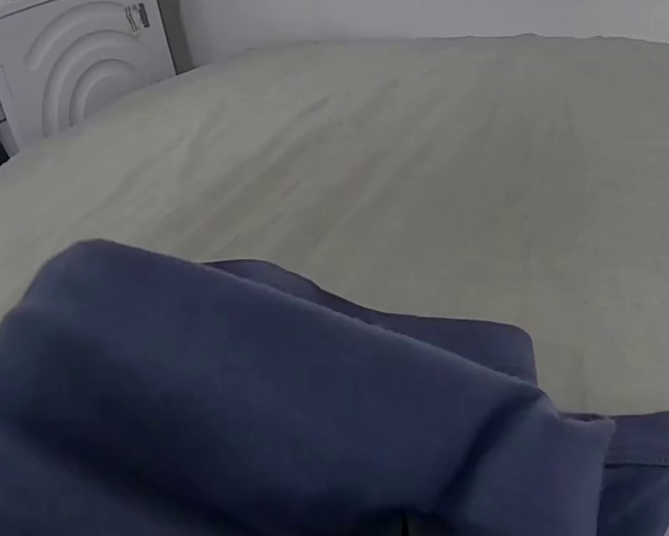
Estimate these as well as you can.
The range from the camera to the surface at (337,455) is 12 centimetres.
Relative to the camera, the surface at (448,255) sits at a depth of 22 centimetres.
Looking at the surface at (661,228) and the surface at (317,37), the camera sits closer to the surface at (661,228).
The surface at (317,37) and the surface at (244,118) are 81 centimetres apart.
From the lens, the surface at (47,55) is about 91 centimetres away.
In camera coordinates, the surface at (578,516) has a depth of 9 centimetres.
